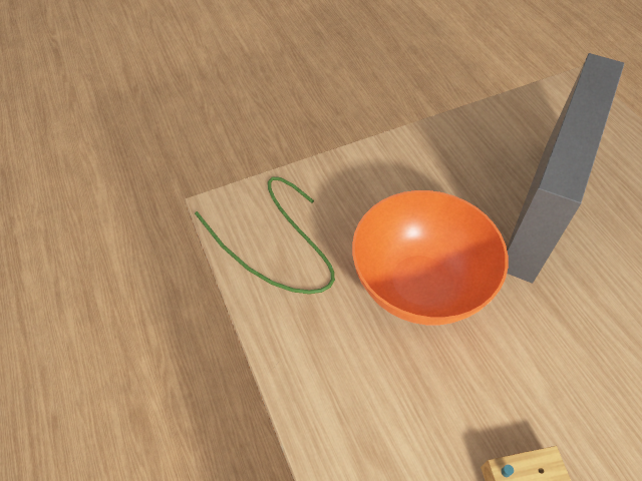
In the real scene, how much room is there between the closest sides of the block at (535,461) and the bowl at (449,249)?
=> Approx. 13.7 cm.
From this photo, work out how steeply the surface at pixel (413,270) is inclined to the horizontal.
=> Approx. 0°.
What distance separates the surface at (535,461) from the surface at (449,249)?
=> Approx. 26.0 cm.
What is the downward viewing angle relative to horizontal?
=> Approx. 56°.
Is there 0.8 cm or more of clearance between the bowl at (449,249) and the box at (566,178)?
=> Yes.
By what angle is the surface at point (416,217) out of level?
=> Approx. 59°.
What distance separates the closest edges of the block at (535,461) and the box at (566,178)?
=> Approx. 20.0 cm.
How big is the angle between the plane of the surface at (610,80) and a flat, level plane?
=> Approx. 0°.
